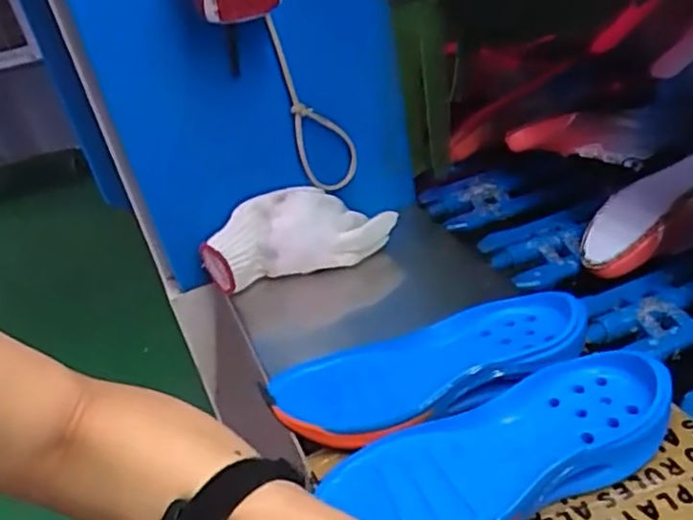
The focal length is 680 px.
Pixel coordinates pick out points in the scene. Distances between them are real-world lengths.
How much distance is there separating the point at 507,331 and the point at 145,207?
375mm

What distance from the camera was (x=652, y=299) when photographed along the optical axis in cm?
59.7

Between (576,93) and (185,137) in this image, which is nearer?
(185,137)

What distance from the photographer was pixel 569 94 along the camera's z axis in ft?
2.816

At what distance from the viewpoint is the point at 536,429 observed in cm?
44.2

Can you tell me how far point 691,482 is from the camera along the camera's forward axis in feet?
1.353

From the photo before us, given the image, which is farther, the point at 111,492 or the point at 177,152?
the point at 177,152

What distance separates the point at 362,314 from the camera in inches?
26.86

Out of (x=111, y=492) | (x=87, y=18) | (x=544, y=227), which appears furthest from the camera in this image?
(x=544, y=227)

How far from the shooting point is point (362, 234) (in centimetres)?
64.8

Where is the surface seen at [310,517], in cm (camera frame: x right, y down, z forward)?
(-1.6, 11.5, 30.2)

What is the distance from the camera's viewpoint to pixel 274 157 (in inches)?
26.53

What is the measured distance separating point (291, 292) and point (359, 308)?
72mm

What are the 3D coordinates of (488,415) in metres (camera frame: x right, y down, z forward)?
(0.096, 0.105, 0.453)

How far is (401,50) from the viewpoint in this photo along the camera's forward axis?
2.465 feet

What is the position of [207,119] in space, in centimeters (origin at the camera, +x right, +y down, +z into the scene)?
(-13.0, -13.2, 63.9)

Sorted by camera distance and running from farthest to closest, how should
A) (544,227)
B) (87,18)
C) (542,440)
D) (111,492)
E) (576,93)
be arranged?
(576,93)
(544,227)
(87,18)
(542,440)
(111,492)

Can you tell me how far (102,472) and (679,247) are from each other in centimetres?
56.1

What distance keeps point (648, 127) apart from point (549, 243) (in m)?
0.208

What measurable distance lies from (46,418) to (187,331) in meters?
0.408

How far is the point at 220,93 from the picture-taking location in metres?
0.631

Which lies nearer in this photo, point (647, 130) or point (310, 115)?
point (310, 115)

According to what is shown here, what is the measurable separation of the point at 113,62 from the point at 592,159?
530mm
